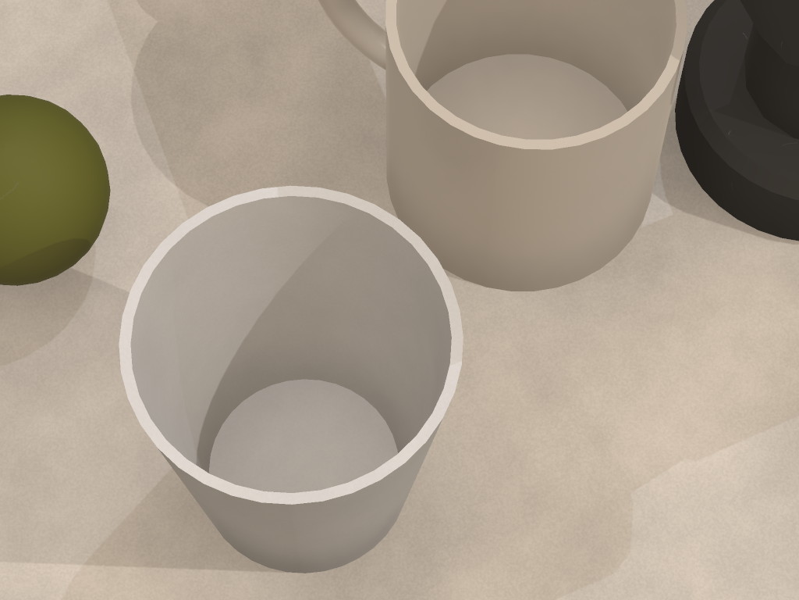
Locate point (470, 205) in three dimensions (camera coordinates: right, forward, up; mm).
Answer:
(20, 691, 27)

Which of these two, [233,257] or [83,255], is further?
[83,255]

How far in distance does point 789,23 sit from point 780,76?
5.5cm

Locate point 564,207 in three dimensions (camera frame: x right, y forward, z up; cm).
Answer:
(4.7, 68.6, 2.6)

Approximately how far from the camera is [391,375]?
694 millimetres

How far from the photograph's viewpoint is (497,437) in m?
0.719

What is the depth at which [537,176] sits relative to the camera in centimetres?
66.6

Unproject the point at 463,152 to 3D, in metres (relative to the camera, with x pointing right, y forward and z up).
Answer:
(0.018, 0.664, 0.040)

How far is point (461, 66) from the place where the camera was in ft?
2.509

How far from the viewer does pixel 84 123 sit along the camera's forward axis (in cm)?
76.1

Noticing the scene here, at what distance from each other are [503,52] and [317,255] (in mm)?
134

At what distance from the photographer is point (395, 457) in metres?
0.609

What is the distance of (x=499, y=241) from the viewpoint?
707mm

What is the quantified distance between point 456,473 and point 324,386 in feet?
0.155

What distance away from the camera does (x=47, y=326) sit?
28.87 inches

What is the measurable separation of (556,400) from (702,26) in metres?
0.123

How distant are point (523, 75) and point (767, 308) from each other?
0.351 ft

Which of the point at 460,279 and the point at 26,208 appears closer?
the point at 26,208

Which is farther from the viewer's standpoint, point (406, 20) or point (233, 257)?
point (406, 20)

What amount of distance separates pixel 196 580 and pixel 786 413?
0.182 m

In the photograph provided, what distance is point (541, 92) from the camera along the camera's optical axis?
0.761 metres
